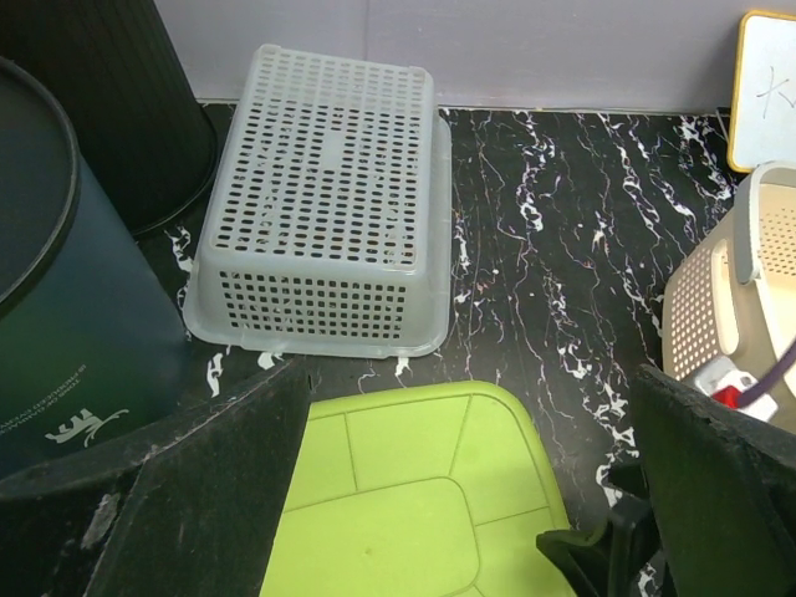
> If the dark round bin at pixel (71, 345) stays put, which way does the white basket at pixel (320, 274) go to reach it, right or left?
[A] right
[B] left
B
> in the photo, does the dark round bin at pixel (71, 345) have to go down or up to get to the black ribbed cylinder?
[A] down
[B] up
B
> From the camera's view, to reach the white basket at pixel (320, 274), which way must the black ribbed cylinder travel horizontally?
[A] right
[B] left
A
> hey, quick one: if someone slid the white basket at pixel (320, 274) over to the dark round bin at pixel (71, 345), would it be getting closer to the camera or farther from it?
[A] farther
[B] closer
B
> Vertically in the image, from the white basket at pixel (320, 274) to the black ribbed cylinder: up or down?
[A] up
[B] down
A
